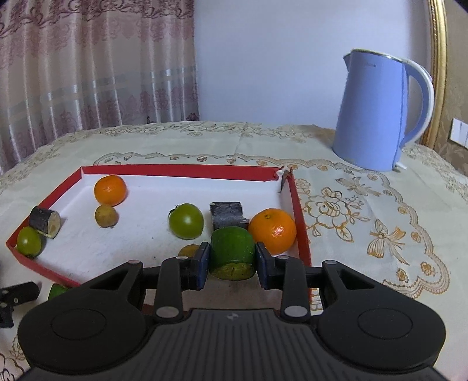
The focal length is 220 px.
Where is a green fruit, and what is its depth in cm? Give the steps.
Position in the image: (186, 219)
Opposite edges: (186, 203), (186, 239)
Size in pixels = 239 - 203 = 36 px
True size ≈ 3.5 cm
Depth = focal length · true size / size in pixels = 220 · 3.5 / 36 = 21.4 cm
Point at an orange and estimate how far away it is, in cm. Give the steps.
Position in the image: (273, 228)
Opposite edges: (257, 213), (290, 246)
Size in pixels = √((290 - 257)² + (246 - 213)²) = 47 px
True size ≈ 4.2 cm
Depth = focal length · true size / size in pixels = 220 · 4.2 / 47 = 19.7 cm
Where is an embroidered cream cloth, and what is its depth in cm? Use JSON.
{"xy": [398, 228], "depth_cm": 22.3}
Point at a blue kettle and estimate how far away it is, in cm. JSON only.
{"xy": [371, 138], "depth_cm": 34.3}
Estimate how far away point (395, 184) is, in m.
0.32
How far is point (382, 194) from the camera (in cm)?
28.9
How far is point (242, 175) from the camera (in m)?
0.28
